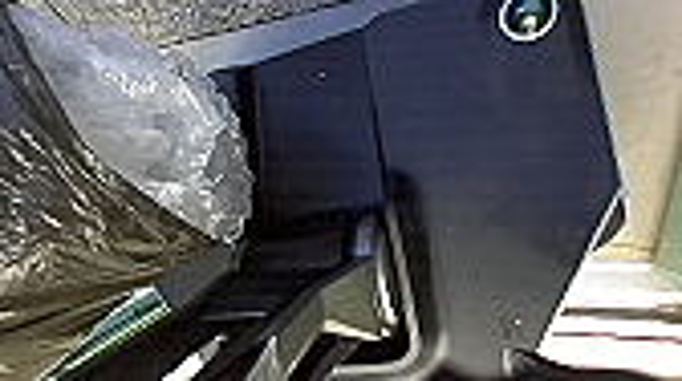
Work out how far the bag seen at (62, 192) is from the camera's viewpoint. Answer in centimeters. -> 22.2 centimeters
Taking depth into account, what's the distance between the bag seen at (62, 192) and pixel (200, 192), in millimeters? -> 100 millimeters
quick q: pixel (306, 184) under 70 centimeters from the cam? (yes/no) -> yes
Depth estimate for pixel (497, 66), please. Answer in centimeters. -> 38.5 centimeters
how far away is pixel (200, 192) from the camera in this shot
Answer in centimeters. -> 30.7 centimeters
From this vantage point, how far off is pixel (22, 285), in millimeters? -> 216 millimeters
